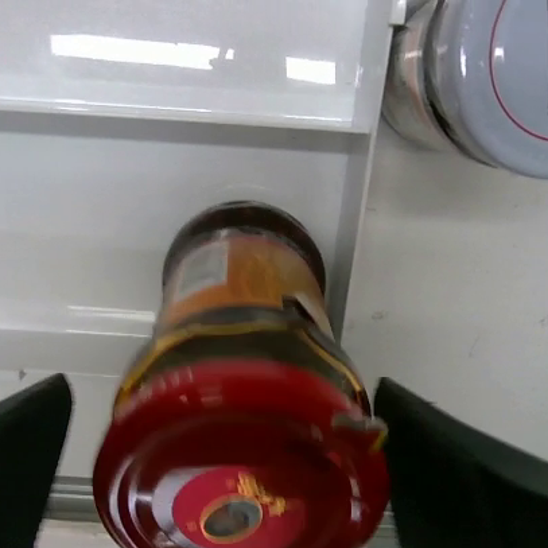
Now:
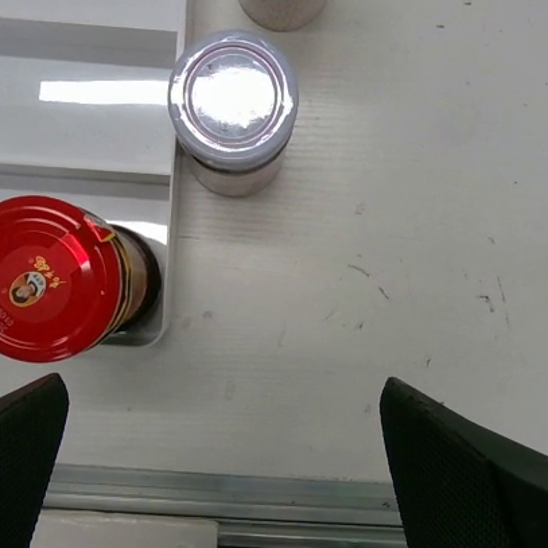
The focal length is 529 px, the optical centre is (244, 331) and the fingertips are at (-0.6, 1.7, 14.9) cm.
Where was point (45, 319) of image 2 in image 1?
out of view
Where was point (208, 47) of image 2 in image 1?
out of view
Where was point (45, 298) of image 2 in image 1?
[262, 530]
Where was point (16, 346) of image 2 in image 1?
out of view
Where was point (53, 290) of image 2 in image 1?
[275, 519]
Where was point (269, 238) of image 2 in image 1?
[478, 210]
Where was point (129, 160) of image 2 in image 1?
[278, 92]
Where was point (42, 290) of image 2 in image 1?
[257, 520]
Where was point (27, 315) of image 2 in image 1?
out of view
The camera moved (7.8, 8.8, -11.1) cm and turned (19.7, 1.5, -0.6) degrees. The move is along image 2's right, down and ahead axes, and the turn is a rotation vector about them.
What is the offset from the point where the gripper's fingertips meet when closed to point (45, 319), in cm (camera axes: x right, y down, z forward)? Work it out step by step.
In image 1: out of view, so can't triangulate
Depth ≈ 20.2 cm
Right of the camera = (x - centre x) * depth / focal length = (45 - 244) * 20.2 / 529 = -7.6 cm
Down from the camera = (y - centre y) * depth / focal length = (319 - 331) * 20.2 / 529 = -0.5 cm
From the fingertips = (right, down, depth) - fingertips = (-7.6, -0.5, 20.2) - (-0.6, 1.7, 14.9) = (-7.0, -2.2, 5.3) cm
Between the fingers? no
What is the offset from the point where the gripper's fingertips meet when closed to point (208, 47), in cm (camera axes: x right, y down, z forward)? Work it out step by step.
In image 1: out of view, so can't triangulate
Depth ≈ 23.9 cm
Right of the camera = (x - centre x) * depth / focal length = (208 - 244) * 23.9 / 529 = -1.6 cm
Down from the camera = (y - centre y) * depth / focal length = (47 - 331) * 23.9 / 529 = -12.8 cm
From the fingertips = (right, down, depth) - fingertips = (-1.6, -12.8, 23.9) - (-0.6, 1.7, 14.9) = (-1.0, -14.5, 9.0) cm
Between the fingers? no
